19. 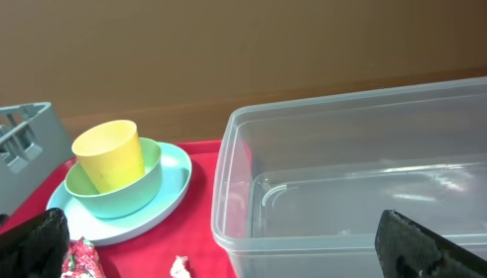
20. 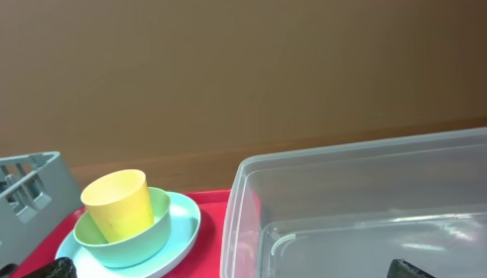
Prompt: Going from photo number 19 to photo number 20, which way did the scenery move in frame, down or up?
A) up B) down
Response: B)

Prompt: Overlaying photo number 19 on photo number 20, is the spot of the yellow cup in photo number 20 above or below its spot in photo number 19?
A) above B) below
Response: B)

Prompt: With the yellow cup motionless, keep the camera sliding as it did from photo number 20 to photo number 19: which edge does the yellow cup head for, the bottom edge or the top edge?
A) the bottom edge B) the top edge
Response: B)

